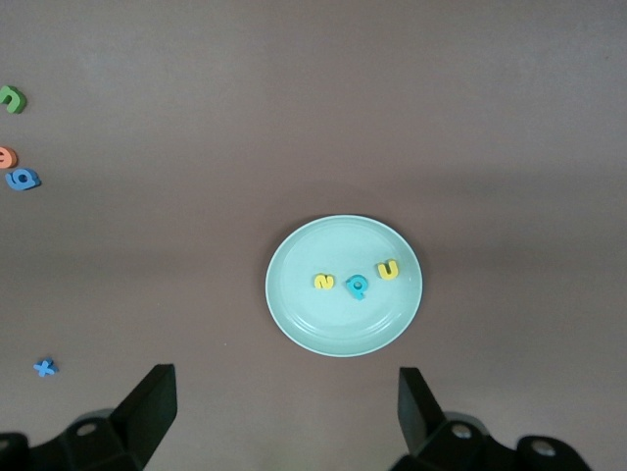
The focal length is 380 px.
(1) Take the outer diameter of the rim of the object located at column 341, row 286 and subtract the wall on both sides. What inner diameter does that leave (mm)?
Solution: 188
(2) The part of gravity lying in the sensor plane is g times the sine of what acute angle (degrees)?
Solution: 18
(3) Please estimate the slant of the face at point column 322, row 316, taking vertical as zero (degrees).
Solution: 88
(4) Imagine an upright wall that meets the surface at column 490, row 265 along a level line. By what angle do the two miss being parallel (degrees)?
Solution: 90
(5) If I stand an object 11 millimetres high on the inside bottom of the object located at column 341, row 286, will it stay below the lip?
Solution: yes
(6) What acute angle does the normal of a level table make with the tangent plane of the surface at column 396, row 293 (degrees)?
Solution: 70
